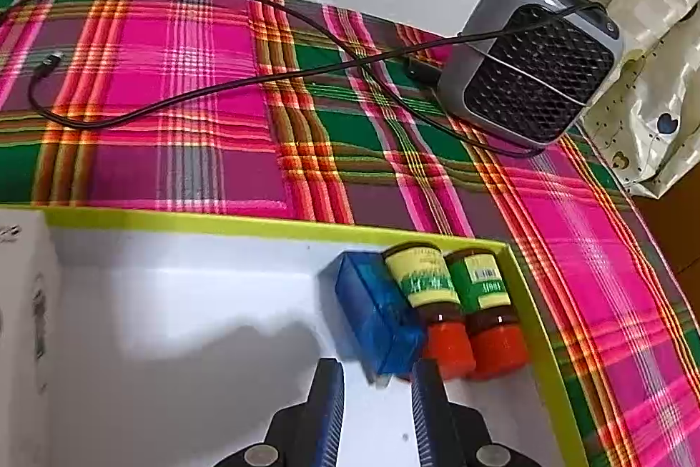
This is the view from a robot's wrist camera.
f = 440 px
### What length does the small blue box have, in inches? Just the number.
2.1

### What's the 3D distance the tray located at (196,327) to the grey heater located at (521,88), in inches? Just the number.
10.4

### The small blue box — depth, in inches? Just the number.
6.1

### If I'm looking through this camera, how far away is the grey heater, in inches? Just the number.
11.4

